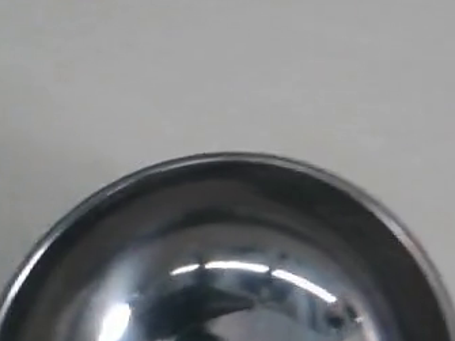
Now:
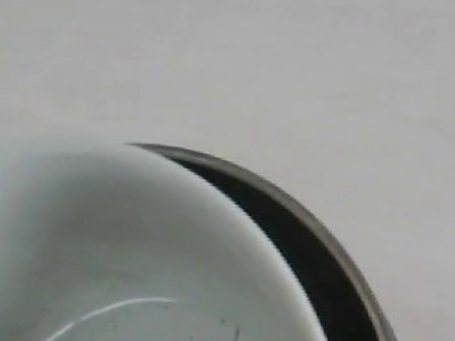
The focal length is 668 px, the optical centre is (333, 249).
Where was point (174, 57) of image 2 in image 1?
[269, 86]
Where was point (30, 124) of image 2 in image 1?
[143, 126]
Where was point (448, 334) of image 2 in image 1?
out of view
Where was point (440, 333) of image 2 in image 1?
out of view
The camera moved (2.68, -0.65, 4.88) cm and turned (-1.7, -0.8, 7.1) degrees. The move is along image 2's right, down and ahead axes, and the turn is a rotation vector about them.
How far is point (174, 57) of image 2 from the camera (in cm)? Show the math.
Match in image 1: (269, 86)
Lens distortion: small
Corrected for the turn = (269, 86) rotated by (1.7, 0.8, -7.1) degrees = (257, 74)
Shift in x = 257 - 174 = 83 px
Pixels from centre = 257 - 333 = -76 px
Depth = (focal length * move right - pixels from centre * move ahead) / shift = (668 * 2.68 - (-76) * 4.88) / 83 = (1790.24 - (-370.88)) / 83 = 2161.12 / 83 = 26.0 cm
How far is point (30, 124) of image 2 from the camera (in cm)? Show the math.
Match in image 1: (143, 126)
Lens distortion: small
Corrected for the turn = (143, 126) rotated by (1.7, 0.8, -7.1) degrees = (137, 130)
Shift in x = 137 - 30 = 107 px
Pixels from centre = 137 - 333 = -196 px
Depth = (focal length * move right - pixels from centre * move ahead) / shift = (668 * 2.68 - (-196) * 4.88) / 107 = (1790.24 - (-956.48)) / 107 = 2746.72 / 107 = 25.7 cm
